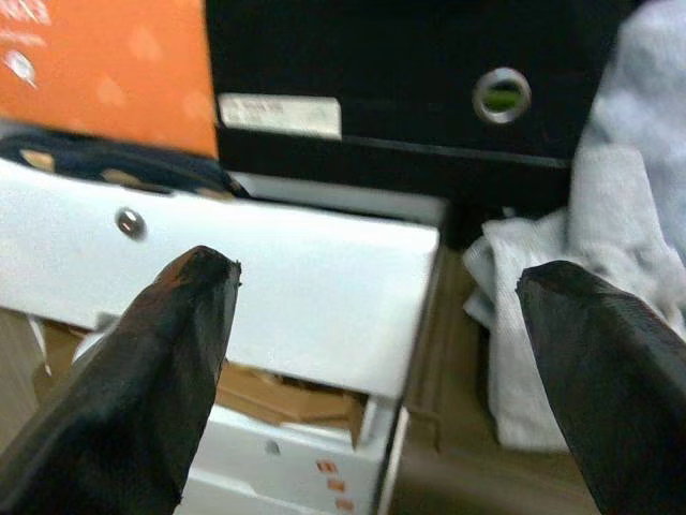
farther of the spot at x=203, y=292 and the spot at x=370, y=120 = The spot at x=370, y=120.
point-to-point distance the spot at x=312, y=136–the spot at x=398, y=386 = 0.201 m.
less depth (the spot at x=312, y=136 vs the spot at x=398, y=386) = The spot at x=312, y=136.
